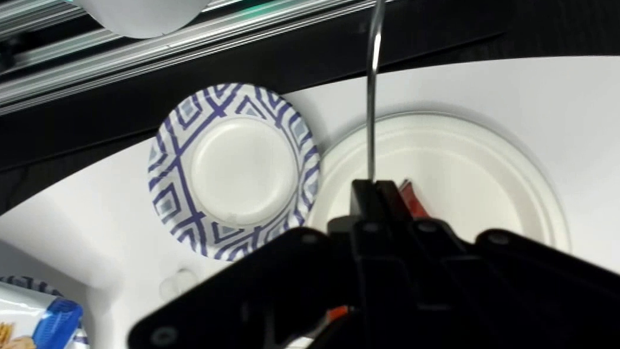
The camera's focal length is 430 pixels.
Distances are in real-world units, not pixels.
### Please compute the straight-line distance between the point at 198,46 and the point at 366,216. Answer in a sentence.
A string stretched from the point at 198,46 to the point at 366,216 would measure 30.6 centimetres.

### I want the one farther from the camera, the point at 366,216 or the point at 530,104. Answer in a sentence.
Ranking the point at 366,216 and the point at 530,104 by depth, the farther comes out as the point at 530,104.

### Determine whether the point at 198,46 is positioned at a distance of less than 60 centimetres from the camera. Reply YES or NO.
YES

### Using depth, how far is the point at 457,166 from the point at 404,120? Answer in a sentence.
The point at 457,166 and the point at 404,120 sit about 6.0 centimetres from each other.

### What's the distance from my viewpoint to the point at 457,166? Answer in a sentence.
In this image, the depth of the point at 457,166 is roughly 37.6 centimetres.

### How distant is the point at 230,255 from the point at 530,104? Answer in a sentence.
A string stretched from the point at 530,104 to the point at 230,255 would measure 28.2 centimetres.

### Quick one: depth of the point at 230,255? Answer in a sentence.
The camera's distance to the point at 230,255 comes out to 36.1 centimetres.

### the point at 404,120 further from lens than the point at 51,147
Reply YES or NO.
NO

